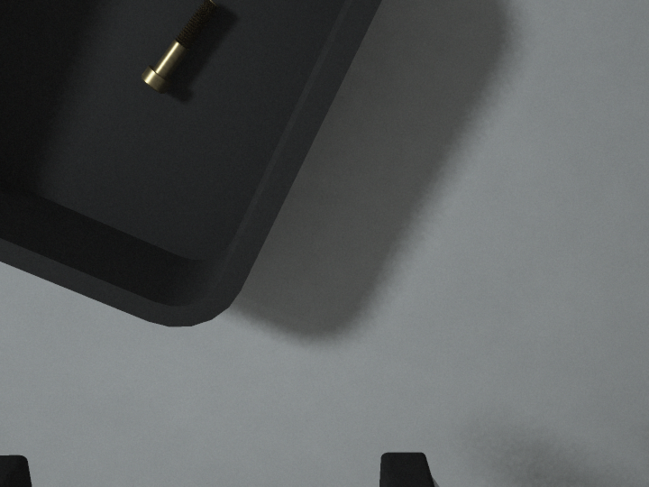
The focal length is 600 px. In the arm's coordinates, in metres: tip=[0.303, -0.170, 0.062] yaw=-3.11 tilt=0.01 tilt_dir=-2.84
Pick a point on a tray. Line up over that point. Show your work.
Tray: pixel (152, 160)
Spot straight below the gripper: (254, 246)
Error right in the picture ≈ -0.035 m
Error up in the picture ≈ 0.033 m
Picture right, in the arm's axes = (cos(yaw), sin(yaw)) = (cos(-3.11), sin(-3.11)) = (-1.000, -0.032)
Picture up, in the arm's axes = (-sin(yaw), cos(yaw)) = (0.032, -1.000)
Move = error right × picture right + error up × picture up = -0.035 × (-1.000, -0.032) + 0.033 × (0.032, -1.000) = (0.036, -0.032) m
New position = tip + move = (0.303, -0.170) + (0.036, -0.032) = (0.339, -0.202) m
Length of the move = √(0.036² + (-0.032)²) = 0.048 m
Lined up to begin with (within 0.02 m)? 0.048 ≥ 0.02, so no
